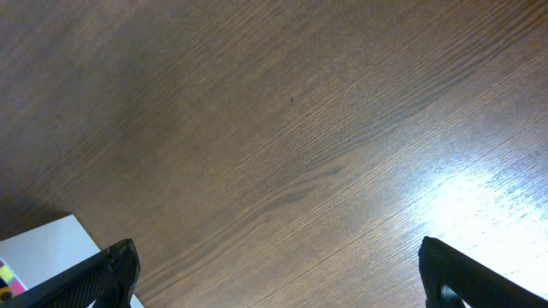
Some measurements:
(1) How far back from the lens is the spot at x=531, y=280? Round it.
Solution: The spot at x=531, y=280 sits about 30 centimetres away.
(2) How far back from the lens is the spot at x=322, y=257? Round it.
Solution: The spot at x=322, y=257 sits about 31 centimetres away.
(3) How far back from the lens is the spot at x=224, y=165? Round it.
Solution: The spot at x=224, y=165 sits about 31 centimetres away.
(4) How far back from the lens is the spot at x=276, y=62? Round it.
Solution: The spot at x=276, y=62 sits about 30 centimetres away.
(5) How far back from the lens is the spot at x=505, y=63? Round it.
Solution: The spot at x=505, y=63 sits about 28 centimetres away.
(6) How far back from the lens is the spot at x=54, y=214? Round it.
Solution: The spot at x=54, y=214 sits about 34 centimetres away.
